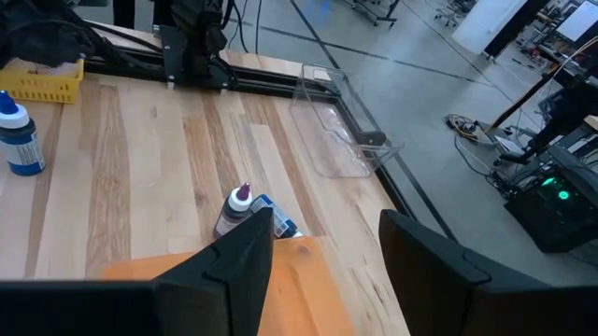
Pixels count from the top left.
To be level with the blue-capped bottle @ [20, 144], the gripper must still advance 240 millimeters.
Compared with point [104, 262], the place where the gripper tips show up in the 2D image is higher.
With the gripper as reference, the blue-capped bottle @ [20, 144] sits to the left.
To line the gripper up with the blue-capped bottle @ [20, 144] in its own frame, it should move 336 millimeters left and 39 millimeters down.
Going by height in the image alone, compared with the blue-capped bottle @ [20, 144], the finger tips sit lower.
